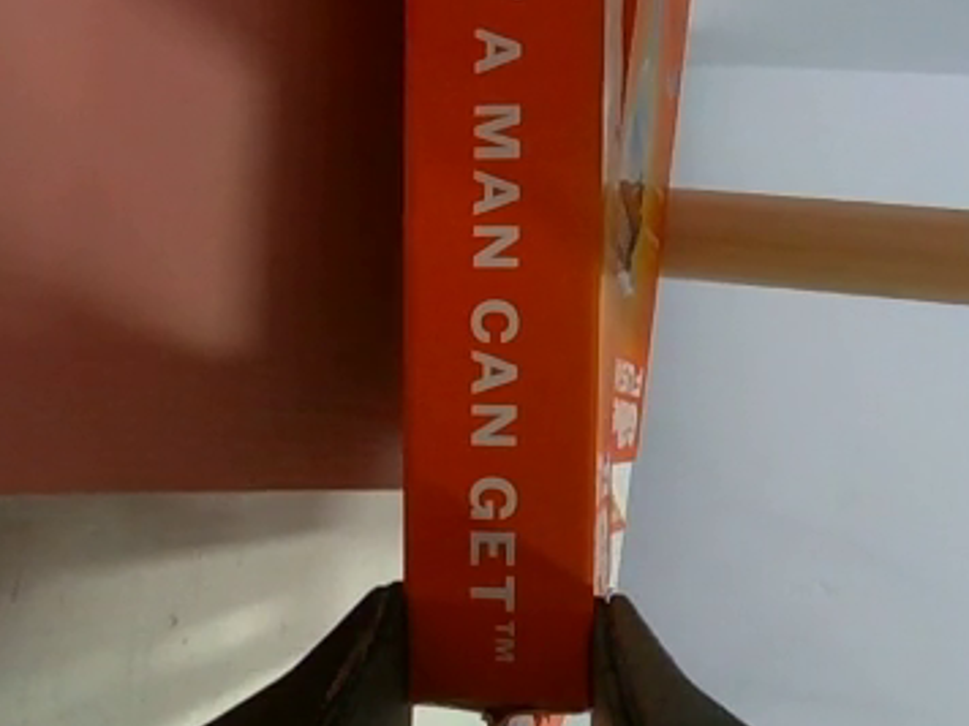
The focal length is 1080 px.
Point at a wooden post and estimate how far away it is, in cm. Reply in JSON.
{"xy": [964, 256], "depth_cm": 32.1}
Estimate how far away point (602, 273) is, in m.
0.132
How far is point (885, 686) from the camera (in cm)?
74.1
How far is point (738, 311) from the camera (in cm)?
75.3
